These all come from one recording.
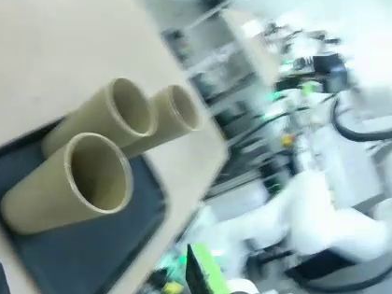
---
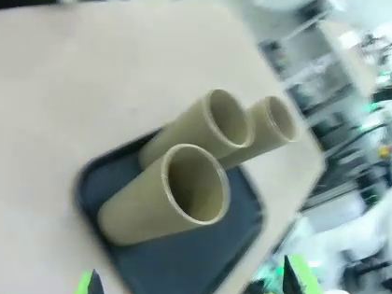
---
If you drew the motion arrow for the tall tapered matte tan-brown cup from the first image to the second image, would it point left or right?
right
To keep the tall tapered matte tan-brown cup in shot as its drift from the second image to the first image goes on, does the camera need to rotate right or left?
left
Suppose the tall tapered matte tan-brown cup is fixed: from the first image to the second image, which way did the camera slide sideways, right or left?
left
